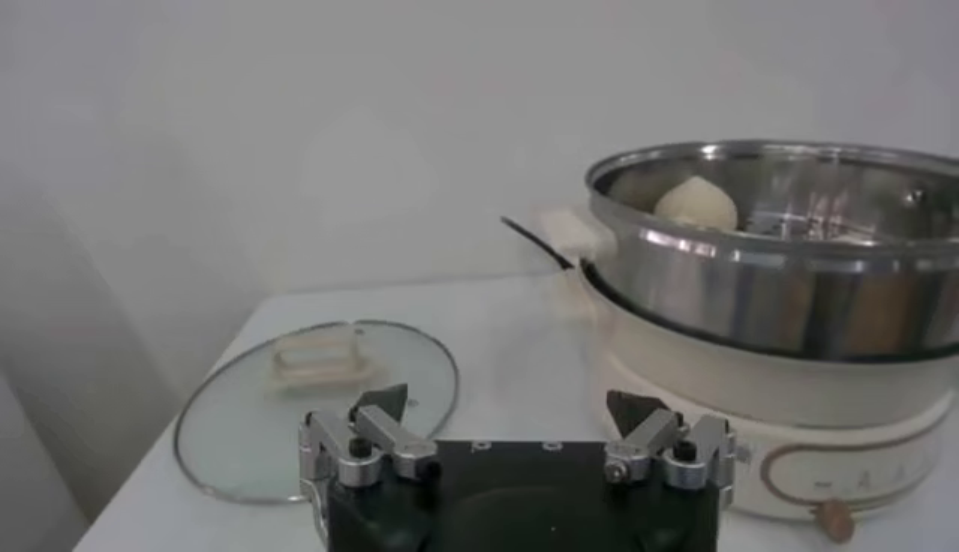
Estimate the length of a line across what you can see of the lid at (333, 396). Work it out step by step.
Real size ≈ 27.6 cm
Endpoints: (182, 472), (440, 343)
Size in pixels = √((440 − 182)² + (472 − 343)²) = 288 px
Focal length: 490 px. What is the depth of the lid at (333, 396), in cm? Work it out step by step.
Distance = focal length × real size ÷ size in pixels = 490 × 27.6 ÷ 288 = 47.0 cm
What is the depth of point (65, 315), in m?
0.72
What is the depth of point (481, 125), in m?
0.64
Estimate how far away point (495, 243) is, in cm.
71.5
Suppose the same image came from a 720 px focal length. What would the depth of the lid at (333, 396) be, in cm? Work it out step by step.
Distance = focal length × real size ÷ size in pixels = 720 × 27.6 ÷ 288 = 69.0 cm
